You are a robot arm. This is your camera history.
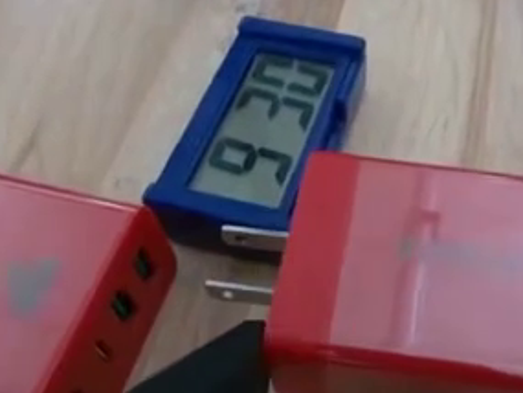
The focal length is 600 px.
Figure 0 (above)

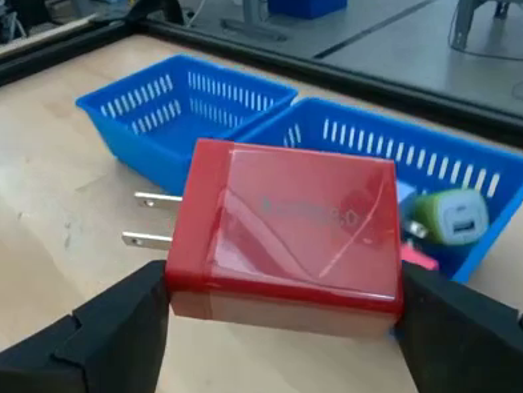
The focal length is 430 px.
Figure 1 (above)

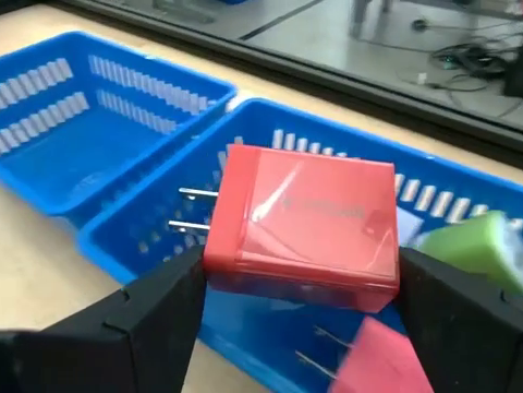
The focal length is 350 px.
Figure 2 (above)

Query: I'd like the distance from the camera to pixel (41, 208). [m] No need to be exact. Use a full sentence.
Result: Measured from the camera, pixel (41, 208) is 0.13 m away.
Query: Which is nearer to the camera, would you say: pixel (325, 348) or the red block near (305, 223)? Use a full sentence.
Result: Comparing how far pixel (325, 348) and the red block near (305, 223) are from the camera, the nearer is the red block near (305, 223).
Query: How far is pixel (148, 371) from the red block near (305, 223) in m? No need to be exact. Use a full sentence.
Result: Pixel (148, 371) and the red block near (305, 223) sit about 0.05 m from each other.
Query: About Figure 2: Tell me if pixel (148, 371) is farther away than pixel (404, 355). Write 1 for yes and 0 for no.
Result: 0
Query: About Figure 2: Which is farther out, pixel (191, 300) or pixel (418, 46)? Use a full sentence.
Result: For pixel (191, 300) versus pixel (418, 46), the deeper object is pixel (418, 46).
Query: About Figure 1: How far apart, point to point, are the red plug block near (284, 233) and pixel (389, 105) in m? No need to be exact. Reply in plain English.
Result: Straight-line distance, the red plug block near (284, 233) to pixel (389, 105): 0.33 m.
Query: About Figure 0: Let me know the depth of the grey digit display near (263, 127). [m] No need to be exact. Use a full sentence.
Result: The photo places the grey digit display near (263, 127) at a depth of 0.15 m.
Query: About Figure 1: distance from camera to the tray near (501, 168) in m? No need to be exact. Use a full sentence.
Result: The camera is separated from the tray near (501, 168) by 0.24 m.
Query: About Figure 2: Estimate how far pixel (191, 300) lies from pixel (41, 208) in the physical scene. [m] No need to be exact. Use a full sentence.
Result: The 3D distance between pixel (41, 208) and pixel (191, 300) comes to 0.08 m.
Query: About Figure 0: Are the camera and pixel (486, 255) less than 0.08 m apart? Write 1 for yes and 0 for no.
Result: 0
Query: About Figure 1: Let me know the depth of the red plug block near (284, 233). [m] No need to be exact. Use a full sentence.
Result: From the lens, the red plug block near (284, 233) is about 0.10 m away.
